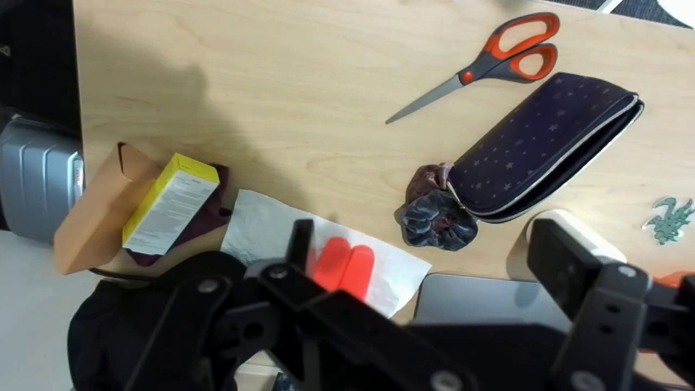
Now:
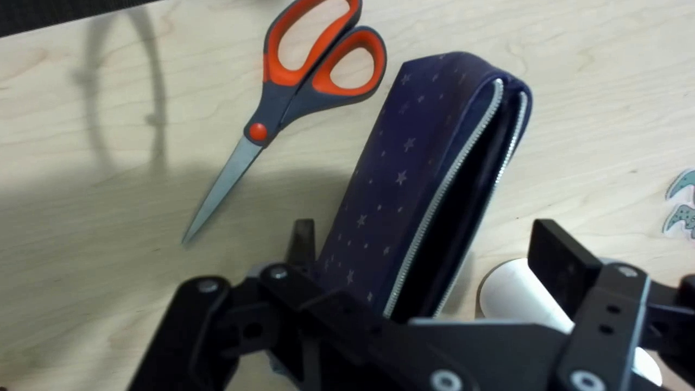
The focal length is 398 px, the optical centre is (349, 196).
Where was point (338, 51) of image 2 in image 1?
[531, 51]
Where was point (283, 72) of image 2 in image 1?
[498, 50]
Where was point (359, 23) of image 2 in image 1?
[546, 41]
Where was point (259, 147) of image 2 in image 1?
[461, 86]
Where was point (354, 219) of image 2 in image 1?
[510, 142]
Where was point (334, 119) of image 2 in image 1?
[505, 87]
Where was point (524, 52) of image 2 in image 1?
hidden
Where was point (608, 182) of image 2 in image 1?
[627, 185]
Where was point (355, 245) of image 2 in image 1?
[512, 152]
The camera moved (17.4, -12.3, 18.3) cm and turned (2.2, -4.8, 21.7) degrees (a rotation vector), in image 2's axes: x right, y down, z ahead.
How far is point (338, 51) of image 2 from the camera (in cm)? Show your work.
In image 1: (531, 51)
Lens distortion: small
With the camera's turn undone = (531, 51) rotated by (-2.2, 4.8, -21.7) degrees = (502, -1)
Disparity in x = 502 - 338 = 164 px
Pixels from centre = 502 - 349 = 153 px
Depth = (focal length * move right - pixels from centre * move ahead) / disparity = (398 * 17.4 - 153 * 18.3) / 164 = (6925.2 - 2799.9) / 164 = 4125.3 / 164 = 25.2 cm
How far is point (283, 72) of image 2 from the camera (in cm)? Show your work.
In image 1: (498, 50)
Lens distortion: small
With the camera's turn undone = (498, 50) rotated by (-2.2, 4.8, -21.7) degrees = (470, 12)
Disparity in x = 470 - 283 = 187 px
Pixels from centre = 470 - 349 = 121 px
Depth = (focal length * move right - pixels from centre * move ahead) / disparity = (398 * 17.4 - 121 * 18.3) / 187 = (6925.2 - 2214.3) / 187 = 4710.9 / 187 = 25.2 cm
